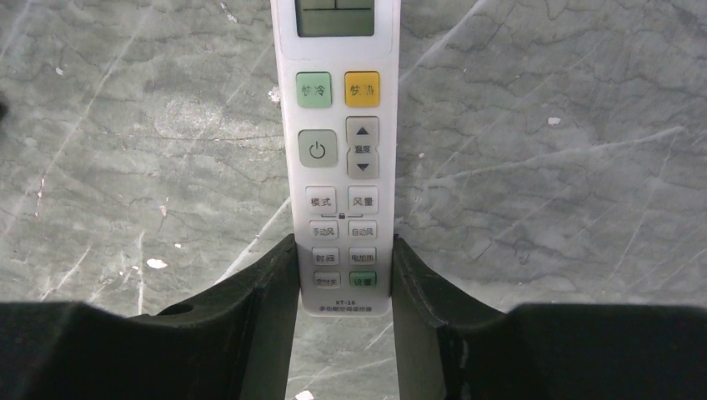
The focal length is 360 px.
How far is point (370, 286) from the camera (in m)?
0.136
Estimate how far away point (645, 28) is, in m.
0.115
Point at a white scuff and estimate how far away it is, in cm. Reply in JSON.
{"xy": [155, 262], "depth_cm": 15.9}
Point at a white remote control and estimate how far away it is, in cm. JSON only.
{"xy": [337, 35], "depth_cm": 9.9}
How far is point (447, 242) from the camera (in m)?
0.152
